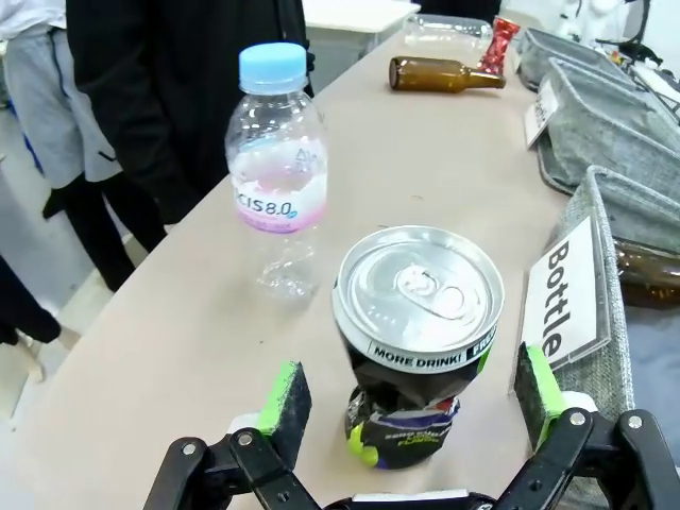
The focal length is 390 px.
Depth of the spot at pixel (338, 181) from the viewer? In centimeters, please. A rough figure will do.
37cm
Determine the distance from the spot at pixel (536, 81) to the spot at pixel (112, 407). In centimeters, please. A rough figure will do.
78cm
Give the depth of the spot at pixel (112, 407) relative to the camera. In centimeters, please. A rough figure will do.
21cm
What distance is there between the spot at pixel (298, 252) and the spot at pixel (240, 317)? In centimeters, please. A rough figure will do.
7cm
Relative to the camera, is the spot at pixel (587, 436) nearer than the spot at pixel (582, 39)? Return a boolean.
true
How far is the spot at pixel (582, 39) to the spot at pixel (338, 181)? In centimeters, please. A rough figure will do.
189cm
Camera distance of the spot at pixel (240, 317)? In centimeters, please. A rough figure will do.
26cm
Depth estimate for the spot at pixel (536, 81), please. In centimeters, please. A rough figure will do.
60cm
